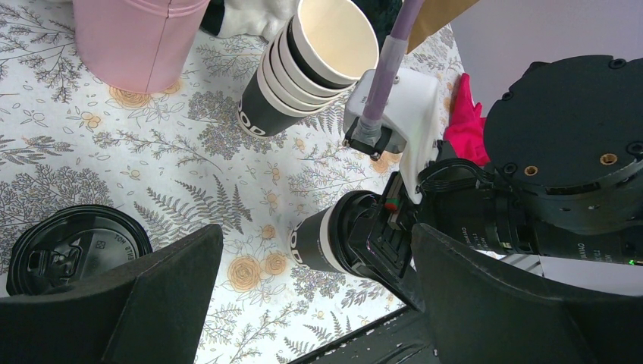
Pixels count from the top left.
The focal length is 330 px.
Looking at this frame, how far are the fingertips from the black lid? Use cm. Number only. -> 22.3
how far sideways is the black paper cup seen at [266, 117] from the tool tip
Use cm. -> left: 6.1
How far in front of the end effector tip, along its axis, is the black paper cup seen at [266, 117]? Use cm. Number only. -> 21.1
